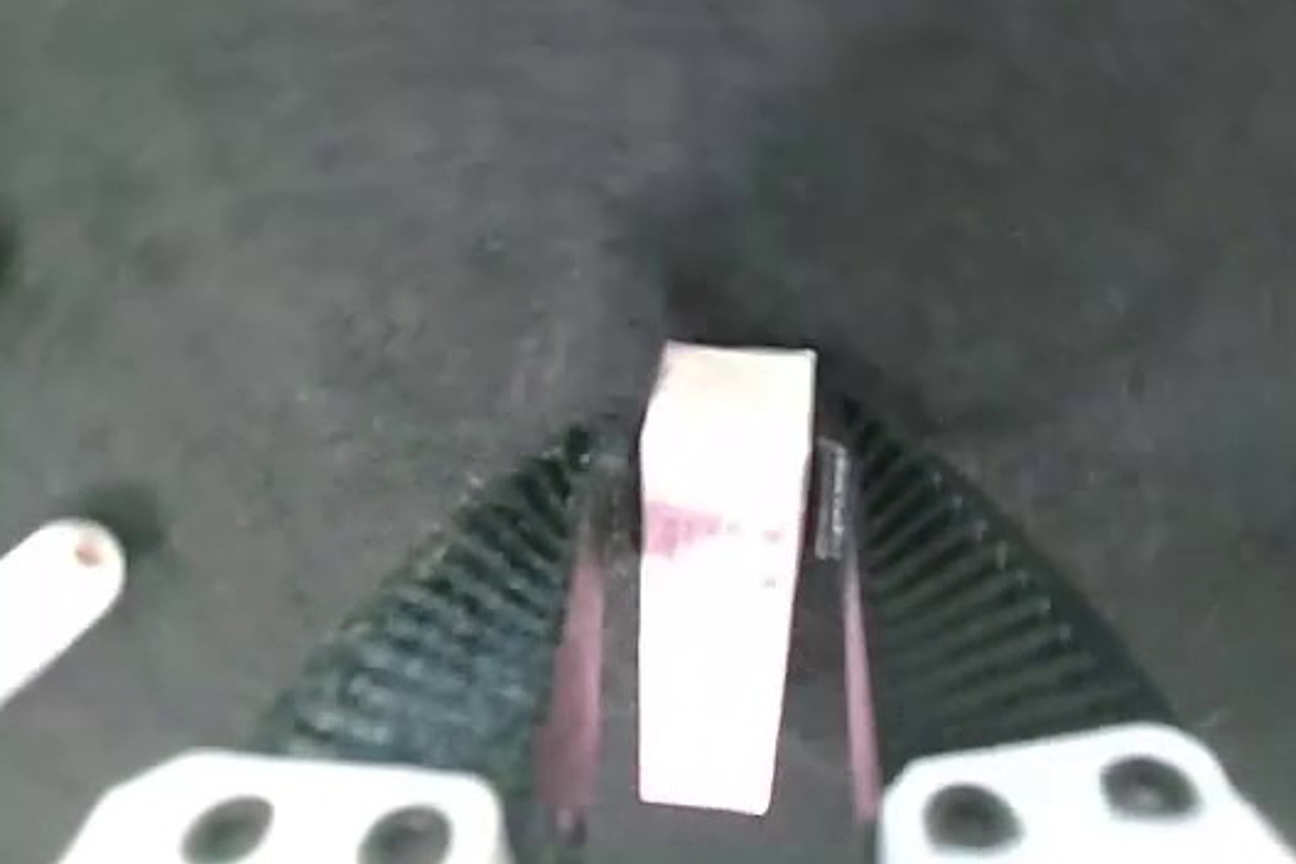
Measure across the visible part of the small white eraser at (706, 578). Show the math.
Physical span ≈ 1.7 cm
Opposite edges: (639, 575), (796, 583)
Span in pixels = sqrt((796 - 639)^2 + (583 - 575)^2) = 157 px
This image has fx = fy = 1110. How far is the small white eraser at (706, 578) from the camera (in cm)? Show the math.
Distance from the camera = focal length * physical span / span in pixels = 1110 * 1.7 / 157 = 12.0 cm
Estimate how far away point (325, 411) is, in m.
0.132
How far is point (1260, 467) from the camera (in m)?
0.127
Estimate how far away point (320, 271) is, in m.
0.123
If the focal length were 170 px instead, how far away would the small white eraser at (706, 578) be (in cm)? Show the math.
Distance from the camera = focal length * physical span / span in pixels = 170 * 1.7 / 157 = 1.8 cm
